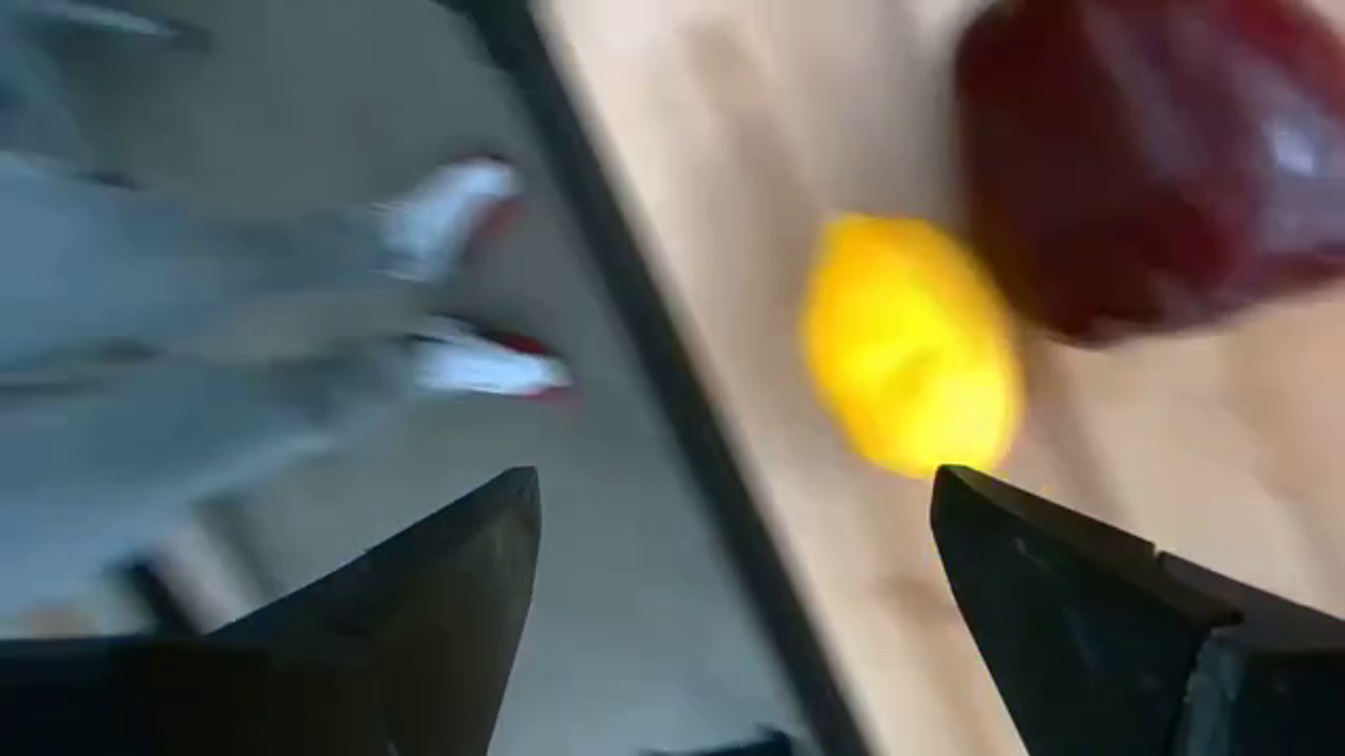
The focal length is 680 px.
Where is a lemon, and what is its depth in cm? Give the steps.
Position in the image: (908, 347)
Edge pixels: (898, 220), (924, 477)
Apparent size = √((924 - 898)² + (477 - 220)²) = 258 px
Physical size ≈ 6.2 cm
Depth = focal length × physical size / apparent size = 680 × 6.2 / 258 = 16.3 cm
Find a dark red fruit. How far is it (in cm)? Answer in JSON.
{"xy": [1146, 158], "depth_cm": 11.8}
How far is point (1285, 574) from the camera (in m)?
0.176
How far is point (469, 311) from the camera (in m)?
1.061
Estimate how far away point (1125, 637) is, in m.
0.067
